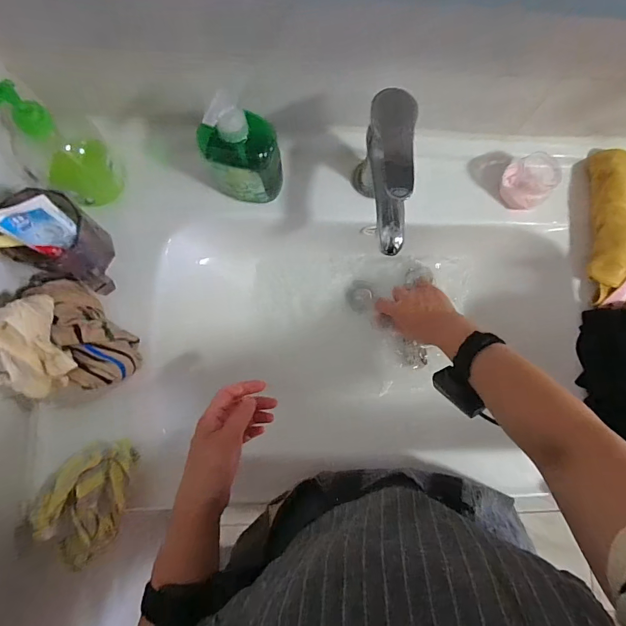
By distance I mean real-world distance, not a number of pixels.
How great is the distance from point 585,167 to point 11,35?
0.68 m

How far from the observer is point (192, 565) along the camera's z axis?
342 millimetres

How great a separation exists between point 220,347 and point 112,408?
15.3cm

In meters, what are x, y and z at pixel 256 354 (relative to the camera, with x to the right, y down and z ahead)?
(-0.083, 0.063, 0.615)

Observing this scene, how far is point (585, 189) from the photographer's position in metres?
0.52

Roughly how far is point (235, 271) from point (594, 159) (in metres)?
0.53

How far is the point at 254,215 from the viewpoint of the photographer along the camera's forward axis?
58.6 cm

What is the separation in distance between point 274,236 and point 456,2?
1.184 feet

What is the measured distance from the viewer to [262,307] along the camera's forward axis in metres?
0.62

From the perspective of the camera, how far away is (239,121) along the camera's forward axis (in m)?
0.40

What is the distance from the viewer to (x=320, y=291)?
63.7 cm

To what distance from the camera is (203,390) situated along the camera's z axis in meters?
0.56

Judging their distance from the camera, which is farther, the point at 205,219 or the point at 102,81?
the point at 205,219

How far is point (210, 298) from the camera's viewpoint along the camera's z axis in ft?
1.89

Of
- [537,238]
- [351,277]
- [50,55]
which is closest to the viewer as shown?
[50,55]

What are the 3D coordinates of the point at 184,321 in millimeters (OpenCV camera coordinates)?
(-170, 11, 552)

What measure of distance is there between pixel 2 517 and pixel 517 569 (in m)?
0.49

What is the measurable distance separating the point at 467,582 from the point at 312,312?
46.8cm

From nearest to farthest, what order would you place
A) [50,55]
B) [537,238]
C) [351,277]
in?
[50,55] → [537,238] → [351,277]

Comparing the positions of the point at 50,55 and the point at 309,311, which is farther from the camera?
the point at 309,311

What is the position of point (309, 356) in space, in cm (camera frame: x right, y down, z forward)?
(-0.2, 6.9, 64.2)

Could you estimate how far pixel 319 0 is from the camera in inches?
17.17

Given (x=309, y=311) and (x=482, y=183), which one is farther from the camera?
(x=309, y=311)
